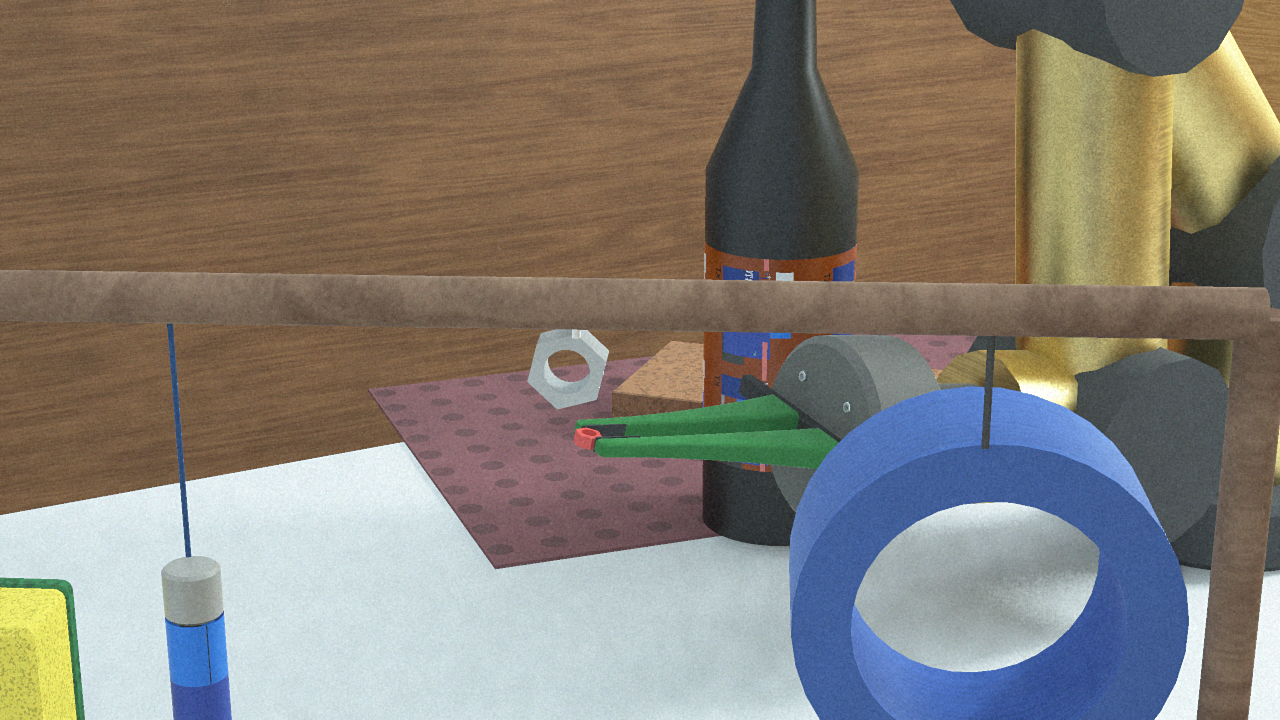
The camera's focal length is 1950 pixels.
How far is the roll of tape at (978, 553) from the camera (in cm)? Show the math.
Physical span: about 10.5 cm
Edges: (790, 553), (1174, 553)
Apparent span = 1174 - 790 = 384 px
Depth = focal length * physical span / apparent span = 1950 * 10.5 / 384 = 53.3 cm
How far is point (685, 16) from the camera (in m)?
1.554
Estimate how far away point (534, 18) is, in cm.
149.1
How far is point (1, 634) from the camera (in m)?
0.557
